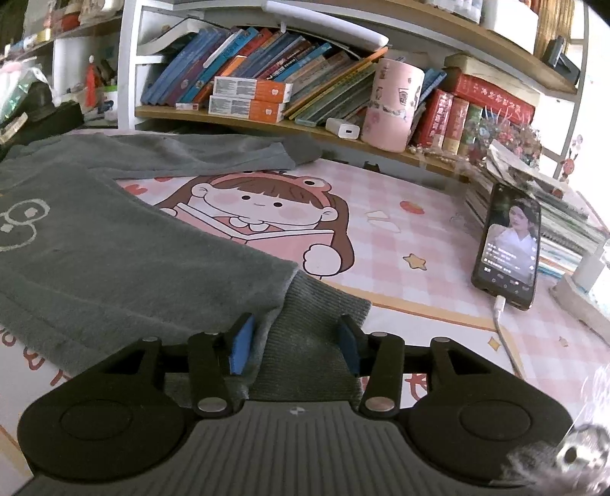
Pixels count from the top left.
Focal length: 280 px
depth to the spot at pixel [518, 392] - 1.9 inches
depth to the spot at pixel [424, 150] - 19.1 inches
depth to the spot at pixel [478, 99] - 16.9 inches
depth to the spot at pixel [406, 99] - 15.7 inches
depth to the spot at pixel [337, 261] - 9.5 inches
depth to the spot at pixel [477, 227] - 14.4 inches
